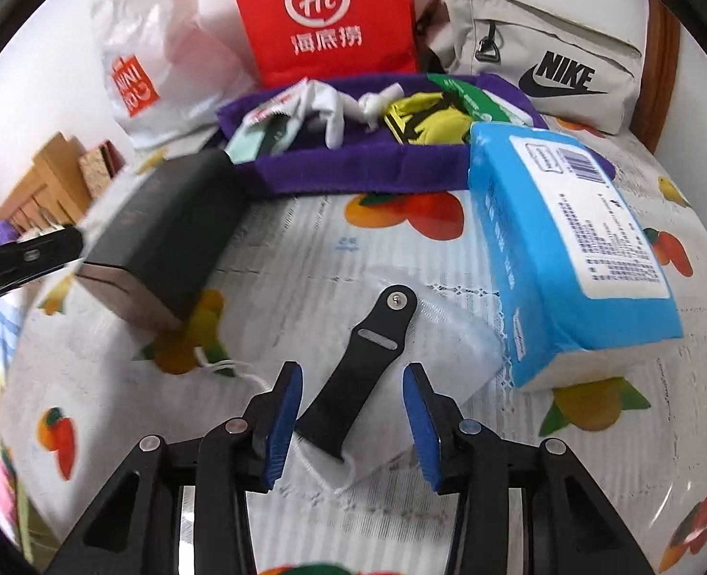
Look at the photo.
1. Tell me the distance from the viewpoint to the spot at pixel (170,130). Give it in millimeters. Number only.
350
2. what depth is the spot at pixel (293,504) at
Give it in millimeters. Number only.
106
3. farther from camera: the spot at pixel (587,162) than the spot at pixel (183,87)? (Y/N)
N.
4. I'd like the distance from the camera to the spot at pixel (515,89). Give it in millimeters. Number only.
243
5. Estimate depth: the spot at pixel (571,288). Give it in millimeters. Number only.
89
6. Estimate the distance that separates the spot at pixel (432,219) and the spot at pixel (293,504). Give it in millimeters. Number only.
187
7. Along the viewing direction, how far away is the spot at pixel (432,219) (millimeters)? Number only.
193
